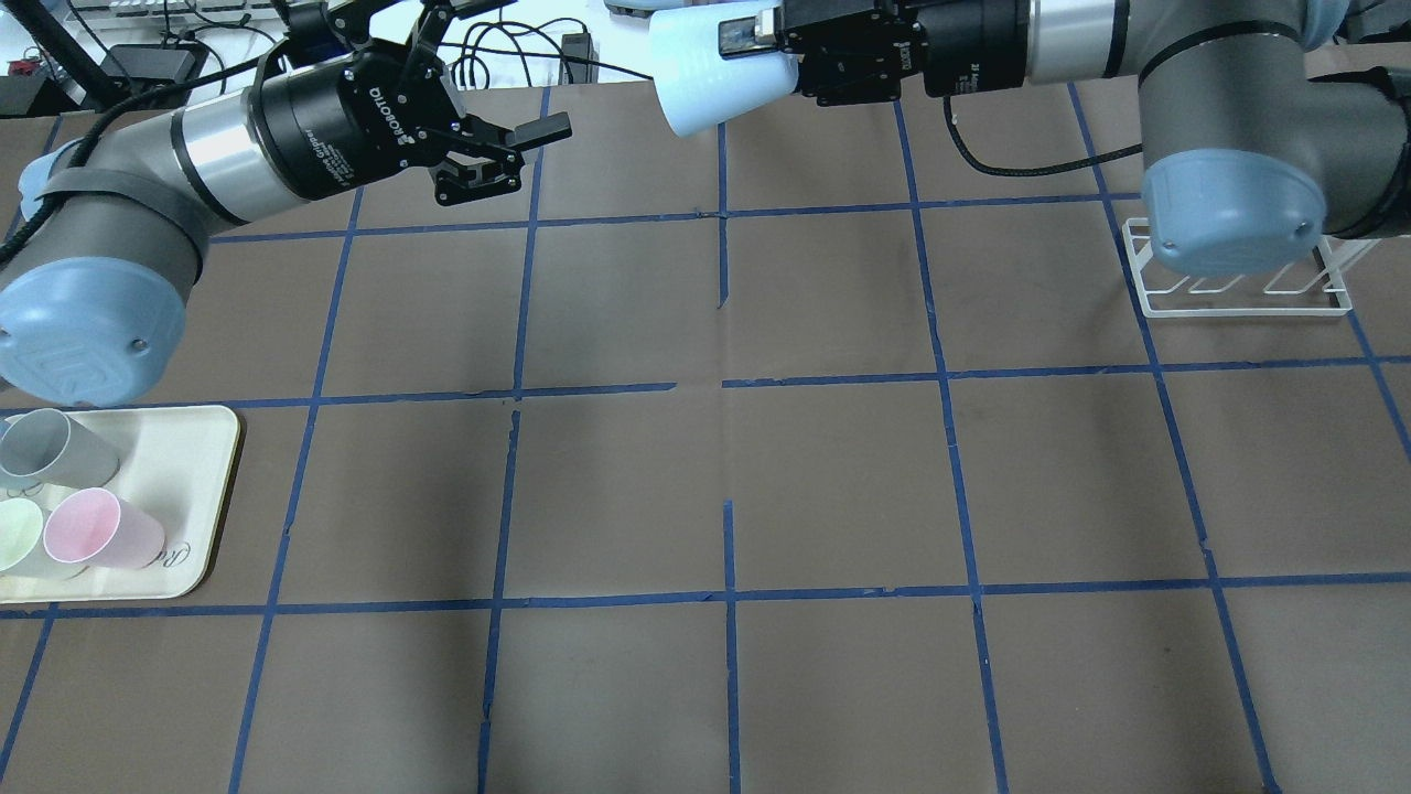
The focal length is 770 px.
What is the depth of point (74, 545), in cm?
79.2
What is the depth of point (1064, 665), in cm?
74.2
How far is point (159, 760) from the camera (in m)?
0.749
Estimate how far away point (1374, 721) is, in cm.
71.2
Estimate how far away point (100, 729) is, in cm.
76.8
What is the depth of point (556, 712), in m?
0.747
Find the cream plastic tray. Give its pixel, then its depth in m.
(178, 459), 0.876 m
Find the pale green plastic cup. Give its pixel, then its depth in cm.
(21, 522), 80.7 cm
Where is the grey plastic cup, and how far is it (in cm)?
(43, 442), 84.3 cm
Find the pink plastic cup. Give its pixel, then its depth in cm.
(86, 525), 81.2 cm
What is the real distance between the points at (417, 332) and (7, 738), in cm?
56.8
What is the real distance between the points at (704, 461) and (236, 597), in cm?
51.6
